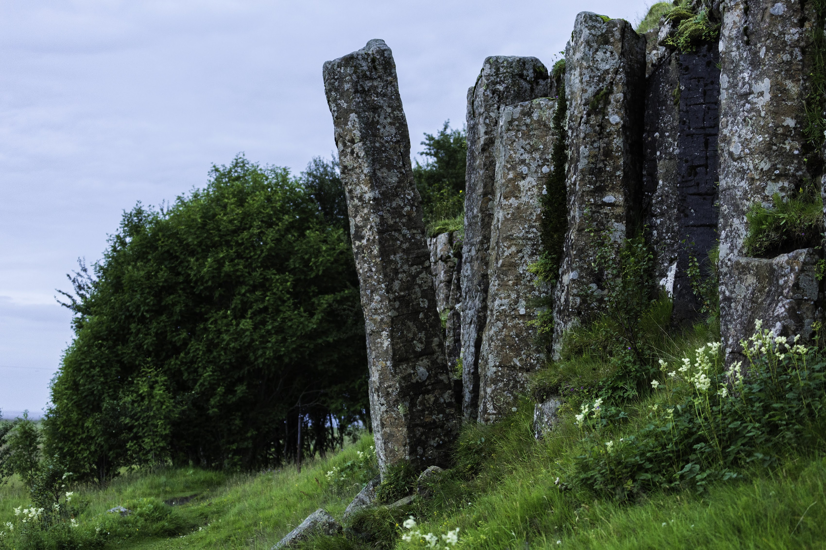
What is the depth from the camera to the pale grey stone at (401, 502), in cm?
700.4
